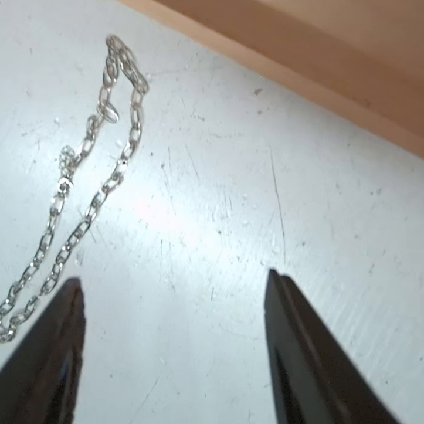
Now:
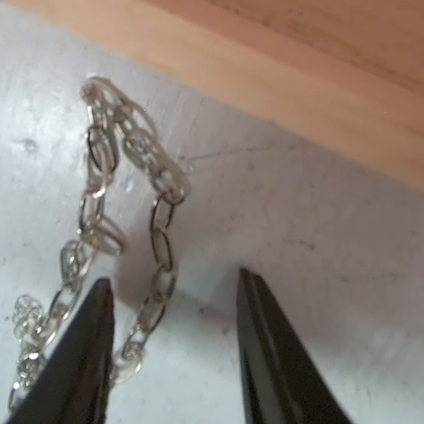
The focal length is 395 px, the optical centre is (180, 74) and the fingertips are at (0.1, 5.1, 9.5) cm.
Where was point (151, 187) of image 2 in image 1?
[133, 87]
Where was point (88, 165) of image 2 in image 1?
[104, 76]
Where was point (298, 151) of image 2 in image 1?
[197, 71]
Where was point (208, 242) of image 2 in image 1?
[156, 117]
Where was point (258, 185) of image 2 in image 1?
[180, 88]
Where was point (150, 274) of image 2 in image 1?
[128, 130]
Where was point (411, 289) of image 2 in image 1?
[247, 142]
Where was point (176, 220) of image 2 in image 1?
[143, 103]
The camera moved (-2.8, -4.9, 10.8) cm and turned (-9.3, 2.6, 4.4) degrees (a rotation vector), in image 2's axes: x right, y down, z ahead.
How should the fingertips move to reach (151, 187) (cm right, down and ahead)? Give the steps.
Match in image 1: (133, 87)
Lens distortion: small
With the camera's turn undone = (133, 87) rotated by (9.3, -2.6, -4.4) degrees = (113, 27)
Shift in y = 27 − 187 = -160 px
Pixels from centre = 27 − 74 = -47 px
Depth = (focal length × move down − pixels from centre × move ahead) ÷ shift = (395 × (-4.9) − (-47) × 10.8) ÷ (-160) = (-1935.5 − (-507.6)) ÷ (-160) = -1427.9 ÷ (-160) = 8.9 cm
Right of the camera ≈ -0.7 cm
Down from the camera ≈ 2.4 cm
Offset = (right, down, depth) − fingertips = (-0.7, 2.4, 8.9) − (0.1, 5.1, 9.5) = (-0.8, -2.7, -0.6) cm
Between the fingers? no
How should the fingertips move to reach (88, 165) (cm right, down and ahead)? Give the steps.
Match in image 1: (104, 76)
Lens distortion: small
With the camera's turn undone = (104, 76) rotated by (9.3, -2.6, -4.4) degrees = (82, 18)
Shift in y = 18 − 165 = -147 px
Pixels from centre = 18 − 74 = -56 px
Depth = (focal length × move down − pixels from centre × move ahead) ÷ shift = (395 × (-4.9) − (-56) × 10.8) ÷ (-147) = (-1935.5 − (-604.8)) ÷ (-147) = -1330.7 ÷ (-147) = 9.1 cm
Right of the camera = (x − centre x) × depth ÷ focal length = (88 − 180) × 9.1 ÷ 395 = -2.1 cm
Down from the camera = (y − centre y) × depth ÷ focal length = (165 − 74) × 9.1 ÷ 395 = 2.1 cm
Offset = (right, down, depth) − fingertips = (-2.1, 2.1, 9.1) − (0.1, 5.1, 9.5) = (-2.2, -3.0, -0.4) cm
Between the fingers? no
